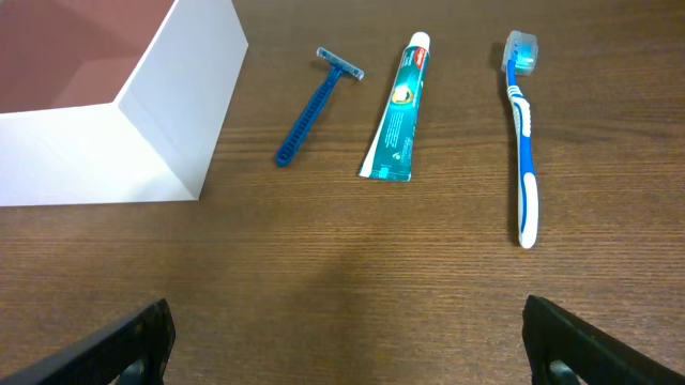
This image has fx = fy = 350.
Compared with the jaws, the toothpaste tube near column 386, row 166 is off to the right.
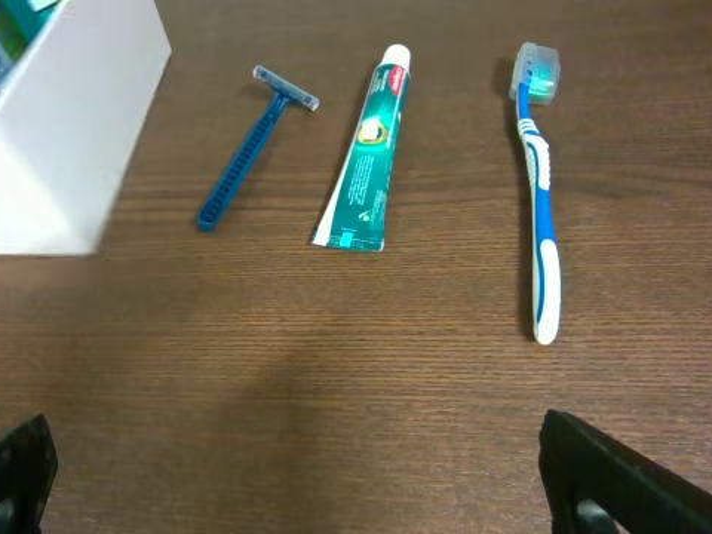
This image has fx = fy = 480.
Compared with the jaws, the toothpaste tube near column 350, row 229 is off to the right.
